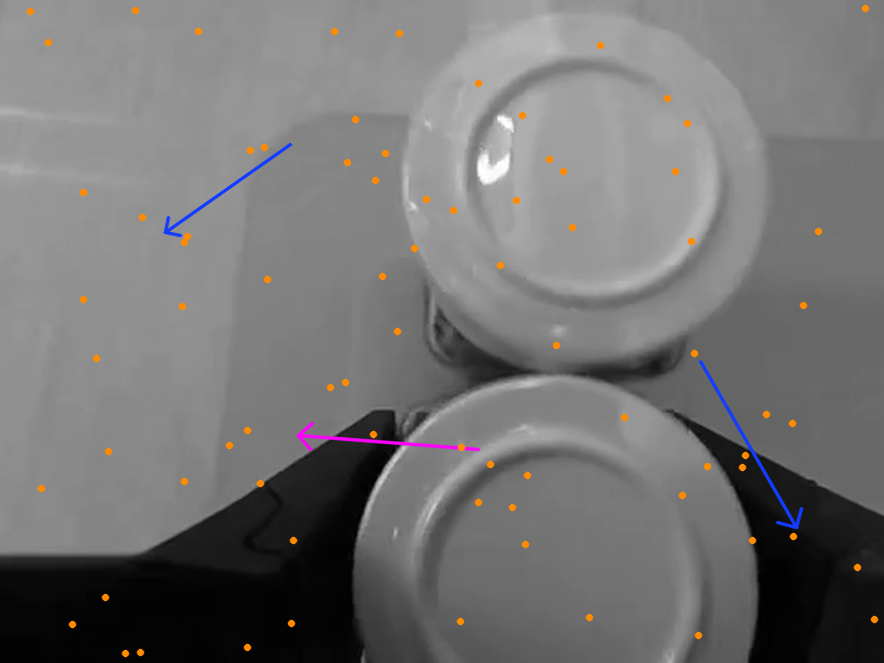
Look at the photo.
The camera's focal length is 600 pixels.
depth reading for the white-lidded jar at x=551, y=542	0.07 m
